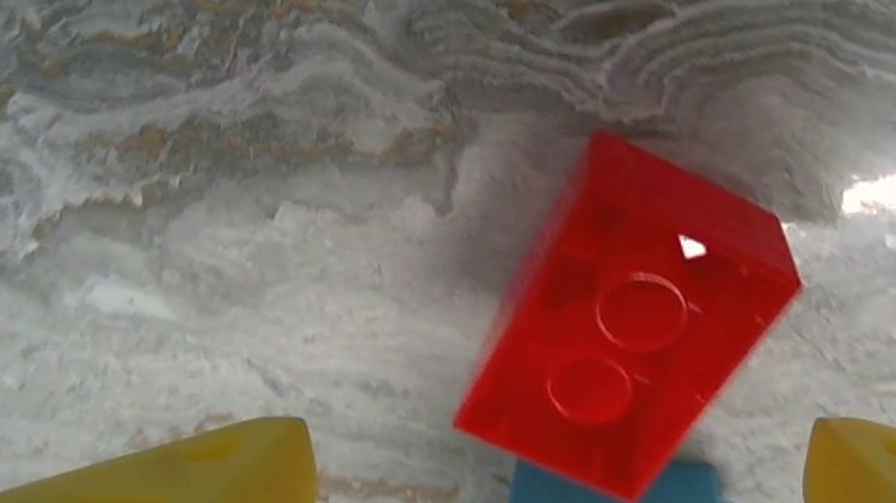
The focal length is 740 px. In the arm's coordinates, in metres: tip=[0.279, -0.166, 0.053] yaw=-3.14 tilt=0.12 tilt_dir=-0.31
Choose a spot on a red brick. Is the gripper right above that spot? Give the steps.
Red brick: at (629, 318)
Going straight down, the gripper lands at: (570, 379)
Gap right in the image ~ 0.008 m
Gap up in the image ~ 0.011 m
Image right, in the arm's axes = (cos(yaw), sin(yaw)) = (cos(-3.14), sin(-3.14)) = (-1.000, -0.002)
Image up, in the arm's axes = (-sin(yaw), cos(yaw)) = (0.002, -1.000)
Move = gap right * image right + gap up * image up = 0.008 * (-1.000, -0.002) + 0.011 * (0.002, -1.000) = (-0.008, -0.011) m
New position = tip + move = (0.279, -0.166) + (-0.008, -0.011) = (0.271, -0.177) m
Length of the move = sqrt((-0.008)**2 + (-0.011)**2) = 0.014 m
Lined up (within 0.02 m)? 0.014 < 0.02, so yes
